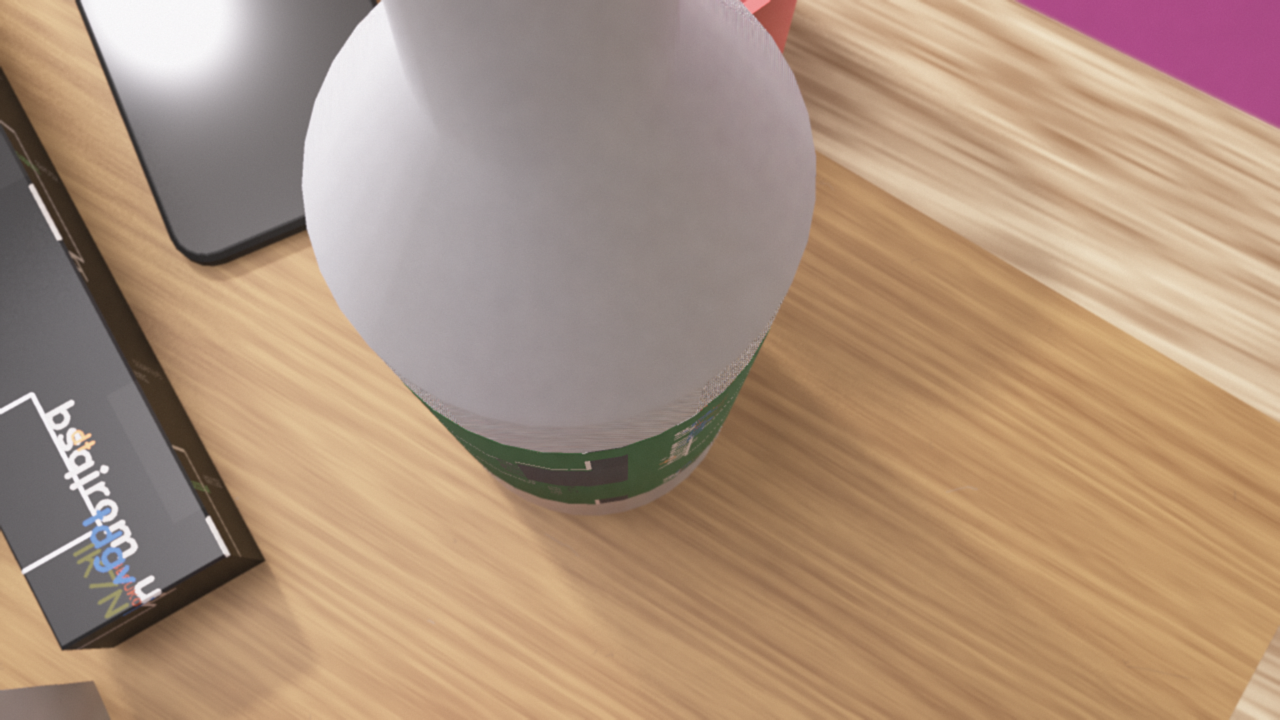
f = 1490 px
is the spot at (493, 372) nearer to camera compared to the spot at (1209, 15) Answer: Yes.
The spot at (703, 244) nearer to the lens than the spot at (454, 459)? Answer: Yes.
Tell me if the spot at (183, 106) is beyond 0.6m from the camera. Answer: No.
